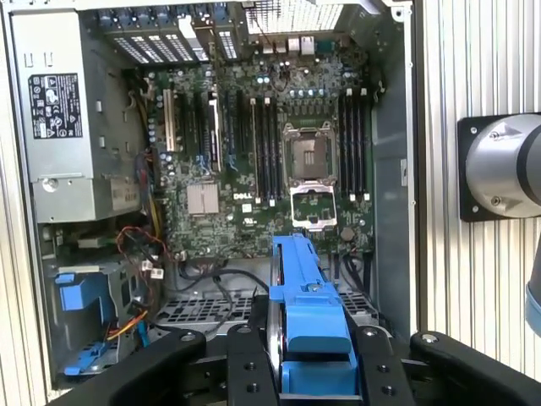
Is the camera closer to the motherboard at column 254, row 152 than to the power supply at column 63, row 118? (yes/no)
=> no
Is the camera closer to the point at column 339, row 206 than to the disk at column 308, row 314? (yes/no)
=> no
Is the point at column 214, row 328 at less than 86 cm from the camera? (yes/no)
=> yes
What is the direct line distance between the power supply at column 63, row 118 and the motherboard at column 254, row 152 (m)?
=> 0.236 m
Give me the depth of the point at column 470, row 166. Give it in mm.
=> 494 mm
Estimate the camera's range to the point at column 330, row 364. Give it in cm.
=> 9.3 cm
